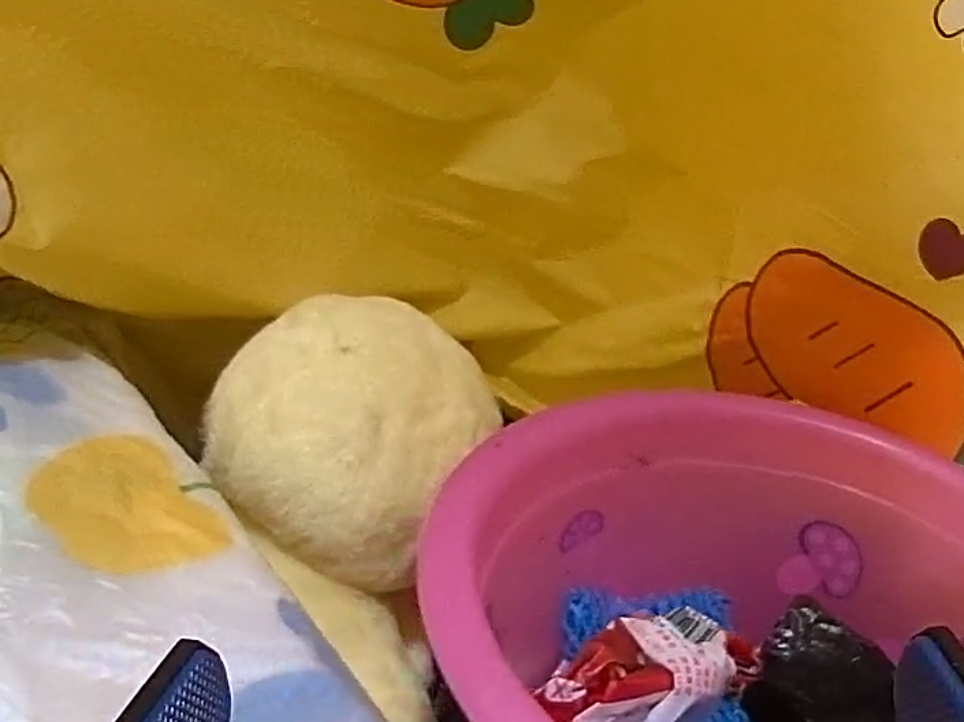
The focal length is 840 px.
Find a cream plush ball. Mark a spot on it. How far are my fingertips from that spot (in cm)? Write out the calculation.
Where the fingertips would meet: pixel (560, 635), depth ≈ 13.1 cm
Cream plush ball: pixel (334, 431), depth ≈ 33.9 cm
Forward = object depth - fingertip depth = 33.9 - 13.1 = 20.8 cm
Right of the fingertips ≈ -9.5 cm
Down from the fingertips ≈ -2.9 cm
Distance = √(forward² + right² + down²) = √(20.8² + (-9.5)² + (-2.9)²) = 23.0 cm
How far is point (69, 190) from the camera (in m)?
0.293
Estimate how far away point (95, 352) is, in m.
0.352
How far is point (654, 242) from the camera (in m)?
0.500
